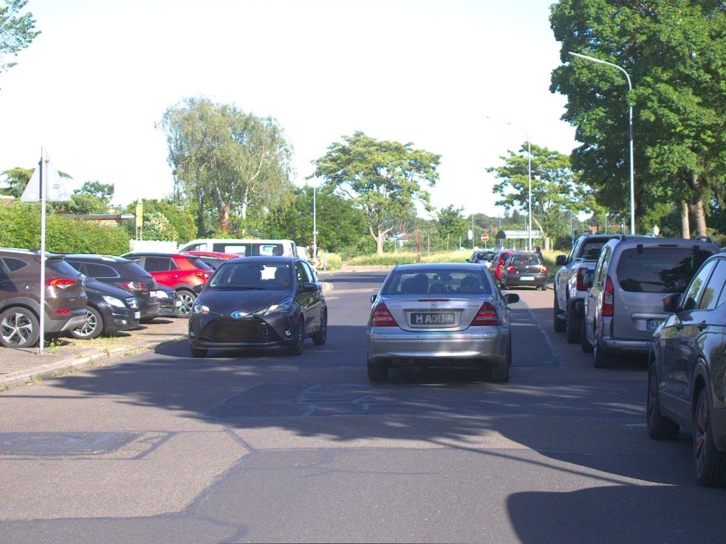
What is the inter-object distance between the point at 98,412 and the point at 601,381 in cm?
671

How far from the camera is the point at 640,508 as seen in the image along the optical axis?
30.6 feet

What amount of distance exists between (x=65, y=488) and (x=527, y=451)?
3.62 meters

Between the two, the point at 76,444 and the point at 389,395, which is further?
the point at 389,395

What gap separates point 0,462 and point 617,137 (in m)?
52.3

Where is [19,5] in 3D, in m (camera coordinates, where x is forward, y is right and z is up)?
(33.38, -7.40, 5.71)

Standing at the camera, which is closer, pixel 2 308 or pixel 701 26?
pixel 2 308

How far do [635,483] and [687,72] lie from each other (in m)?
60.1

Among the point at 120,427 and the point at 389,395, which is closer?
the point at 120,427

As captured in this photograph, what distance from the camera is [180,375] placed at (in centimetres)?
1996

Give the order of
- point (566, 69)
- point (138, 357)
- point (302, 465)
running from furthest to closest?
1. point (566, 69)
2. point (138, 357)
3. point (302, 465)

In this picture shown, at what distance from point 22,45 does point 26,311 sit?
34.8 ft

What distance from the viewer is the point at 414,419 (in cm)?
1418

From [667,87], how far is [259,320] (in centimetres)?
4074

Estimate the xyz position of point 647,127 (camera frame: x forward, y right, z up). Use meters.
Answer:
(61.00, 11.11, 5.62)

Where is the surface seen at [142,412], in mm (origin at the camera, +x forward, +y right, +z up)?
(15353, -2178, -1379)

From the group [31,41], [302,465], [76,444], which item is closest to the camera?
[302,465]

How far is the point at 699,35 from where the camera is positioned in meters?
58.3

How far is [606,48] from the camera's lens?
6147 centimetres

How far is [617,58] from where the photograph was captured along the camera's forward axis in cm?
6097

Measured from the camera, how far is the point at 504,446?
12.1 m

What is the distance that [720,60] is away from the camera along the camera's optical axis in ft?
191

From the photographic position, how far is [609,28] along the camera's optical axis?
60730 millimetres
